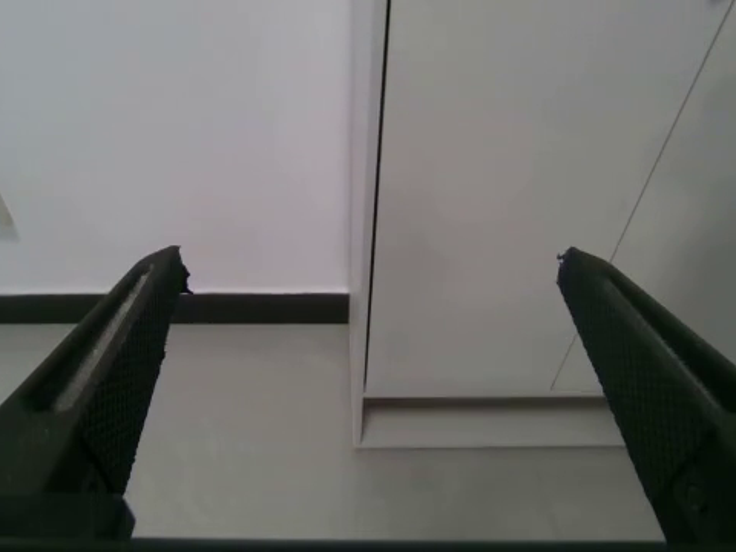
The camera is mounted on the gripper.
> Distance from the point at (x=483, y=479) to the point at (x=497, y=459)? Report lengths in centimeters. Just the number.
3.7
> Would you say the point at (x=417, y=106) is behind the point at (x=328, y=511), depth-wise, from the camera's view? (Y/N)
N.
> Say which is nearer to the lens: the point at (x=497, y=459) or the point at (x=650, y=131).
point at (x=650, y=131)
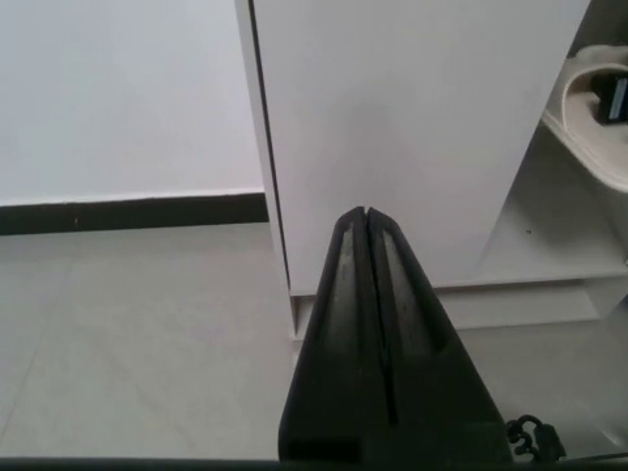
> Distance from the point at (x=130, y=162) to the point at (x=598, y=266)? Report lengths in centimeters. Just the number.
63.7
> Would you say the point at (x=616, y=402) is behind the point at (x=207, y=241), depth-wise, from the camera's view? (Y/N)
N.
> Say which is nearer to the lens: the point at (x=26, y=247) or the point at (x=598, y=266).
point at (x=598, y=266)
